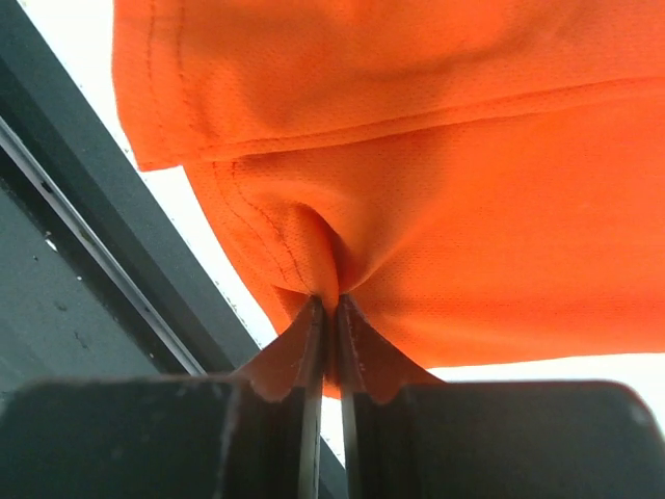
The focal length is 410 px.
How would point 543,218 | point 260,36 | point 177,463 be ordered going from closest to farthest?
point 177,463 < point 260,36 < point 543,218

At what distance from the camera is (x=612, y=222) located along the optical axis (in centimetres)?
13.3

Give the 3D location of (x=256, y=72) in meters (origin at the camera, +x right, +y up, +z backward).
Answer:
(-0.020, 0.049, -0.107)

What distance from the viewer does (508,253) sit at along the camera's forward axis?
13.7 centimetres

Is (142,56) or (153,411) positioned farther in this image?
(142,56)

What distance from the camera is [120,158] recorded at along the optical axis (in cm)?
12.7

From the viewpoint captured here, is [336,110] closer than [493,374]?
Yes

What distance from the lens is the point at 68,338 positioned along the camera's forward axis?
6.00 inches

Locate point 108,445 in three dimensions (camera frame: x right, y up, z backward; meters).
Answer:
(-0.017, -0.014, -0.030)

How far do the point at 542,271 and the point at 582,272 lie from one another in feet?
0.050

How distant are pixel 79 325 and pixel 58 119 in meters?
0.075

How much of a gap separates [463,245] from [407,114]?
49mm

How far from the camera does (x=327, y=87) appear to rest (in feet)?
0.362

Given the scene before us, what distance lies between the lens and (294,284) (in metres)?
0.133

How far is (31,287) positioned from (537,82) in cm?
17.6

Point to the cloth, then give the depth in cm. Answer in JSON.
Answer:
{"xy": [416, 156], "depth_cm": 11.7}

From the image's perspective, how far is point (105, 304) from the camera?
5.87 inches

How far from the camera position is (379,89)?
0.110 m
